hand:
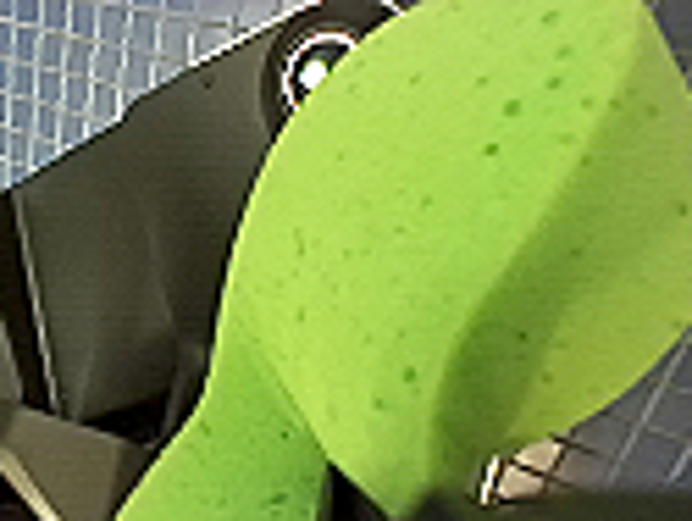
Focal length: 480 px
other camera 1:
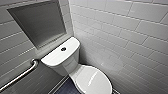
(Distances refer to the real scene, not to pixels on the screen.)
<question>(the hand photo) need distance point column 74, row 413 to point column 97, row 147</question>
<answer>25.2 cm.</answer>
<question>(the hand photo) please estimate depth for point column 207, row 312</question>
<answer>34.4 cm.</answer>
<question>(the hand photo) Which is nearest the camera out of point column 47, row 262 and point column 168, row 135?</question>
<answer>Point column 168, row 135.</answer>
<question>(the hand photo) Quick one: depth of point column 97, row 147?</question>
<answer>41.9 cm.</answer>
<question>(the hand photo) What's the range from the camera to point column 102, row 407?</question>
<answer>42.1 cm.</answer>
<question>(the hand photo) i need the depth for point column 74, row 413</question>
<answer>43.0 cm.</answer>
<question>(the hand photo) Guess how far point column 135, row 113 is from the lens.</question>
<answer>34.8 cm.</answer>
